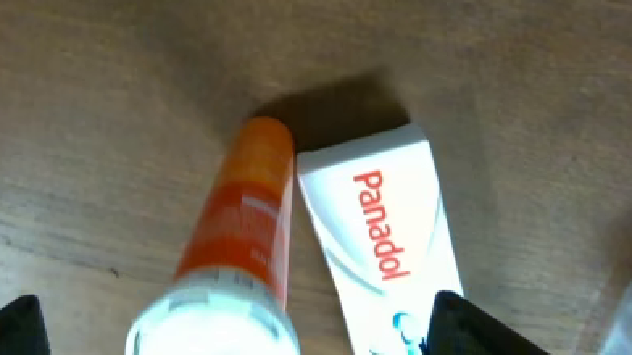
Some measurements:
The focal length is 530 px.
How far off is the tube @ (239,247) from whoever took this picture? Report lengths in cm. around 11.4 cm
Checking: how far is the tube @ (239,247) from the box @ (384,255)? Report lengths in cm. around 11.2 cm
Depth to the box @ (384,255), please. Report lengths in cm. around 21.7 cm
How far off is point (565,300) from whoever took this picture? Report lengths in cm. around 25.6 cm
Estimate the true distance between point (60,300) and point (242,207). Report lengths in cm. around 17.3 cm
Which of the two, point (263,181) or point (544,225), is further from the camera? point (544,225)
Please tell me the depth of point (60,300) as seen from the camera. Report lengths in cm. around 25.6 cm
